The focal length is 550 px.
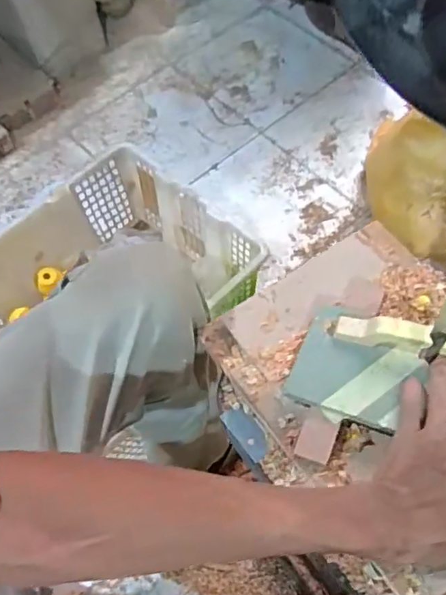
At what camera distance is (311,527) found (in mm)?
290

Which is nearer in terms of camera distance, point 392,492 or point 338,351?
point 392,492

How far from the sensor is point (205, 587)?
0.743 metres

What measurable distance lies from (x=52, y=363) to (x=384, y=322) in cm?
25.2

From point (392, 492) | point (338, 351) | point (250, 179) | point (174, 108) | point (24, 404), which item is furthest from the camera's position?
point (174, 108)

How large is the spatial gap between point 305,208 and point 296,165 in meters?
0.113

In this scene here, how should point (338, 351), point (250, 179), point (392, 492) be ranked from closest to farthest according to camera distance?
point (392, 492) < point (338, 351) < point (250, 179)

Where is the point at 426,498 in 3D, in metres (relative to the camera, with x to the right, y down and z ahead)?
(0.130, 0.128, 0.322)

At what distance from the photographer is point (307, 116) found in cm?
127.6

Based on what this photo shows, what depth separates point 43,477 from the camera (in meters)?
0.273

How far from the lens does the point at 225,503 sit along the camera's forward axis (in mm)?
291

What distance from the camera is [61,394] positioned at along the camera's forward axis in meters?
0.405

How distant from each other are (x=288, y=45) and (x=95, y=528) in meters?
1.321

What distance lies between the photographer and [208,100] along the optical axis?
130.4 cm

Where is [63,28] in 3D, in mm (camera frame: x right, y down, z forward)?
(-323, -528, 1286)

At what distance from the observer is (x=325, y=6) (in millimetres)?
1456

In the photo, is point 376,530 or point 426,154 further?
point 426,154

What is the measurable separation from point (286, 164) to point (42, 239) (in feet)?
1.695

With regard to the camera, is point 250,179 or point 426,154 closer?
point 426,154

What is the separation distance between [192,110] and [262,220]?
33.5 cm

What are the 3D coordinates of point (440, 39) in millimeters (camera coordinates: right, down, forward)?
(47, -53, 129)

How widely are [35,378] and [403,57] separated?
34.0 cm

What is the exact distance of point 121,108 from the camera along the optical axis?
1323mm
